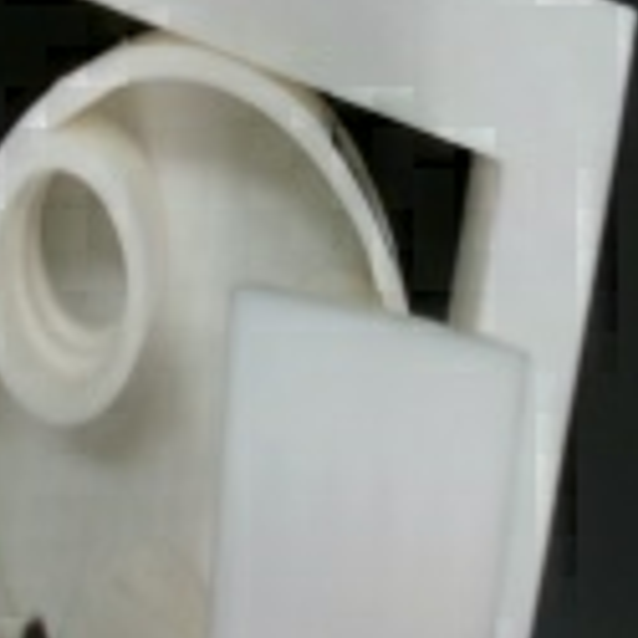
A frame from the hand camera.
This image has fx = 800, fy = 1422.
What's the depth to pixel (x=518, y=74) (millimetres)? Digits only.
148
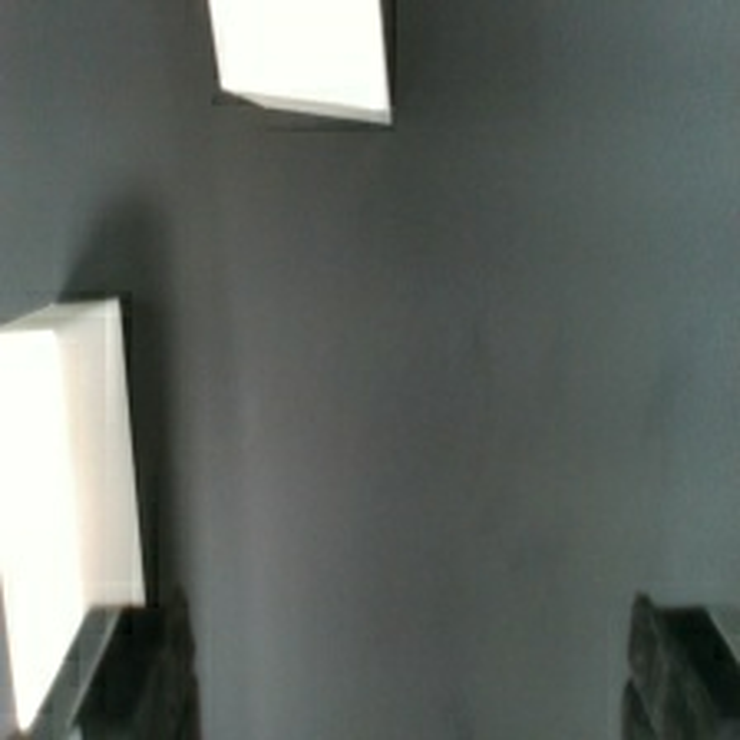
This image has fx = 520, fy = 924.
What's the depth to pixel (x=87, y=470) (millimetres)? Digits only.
143
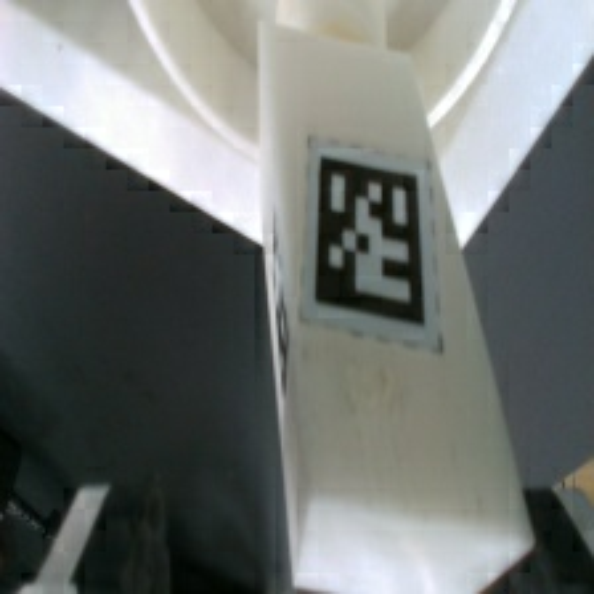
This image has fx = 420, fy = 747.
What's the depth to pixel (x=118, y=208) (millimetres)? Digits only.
192
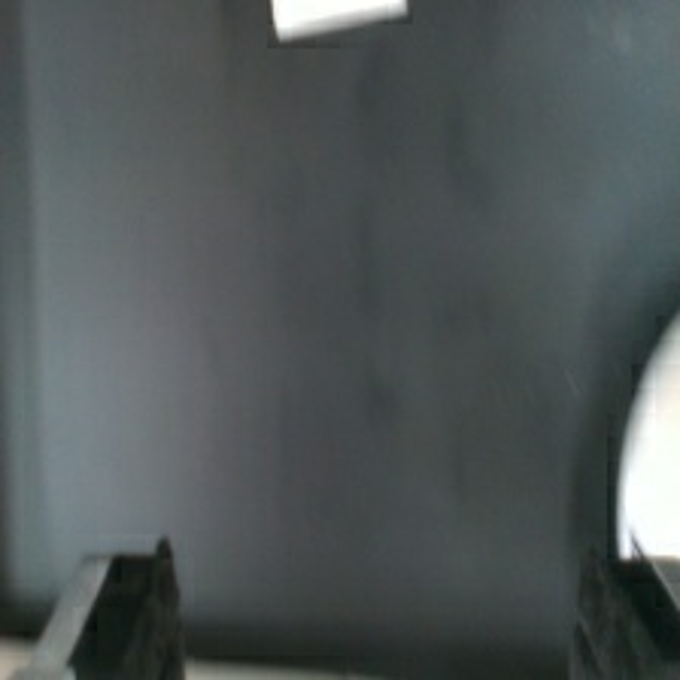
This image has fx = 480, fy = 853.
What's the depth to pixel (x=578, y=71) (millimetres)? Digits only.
166
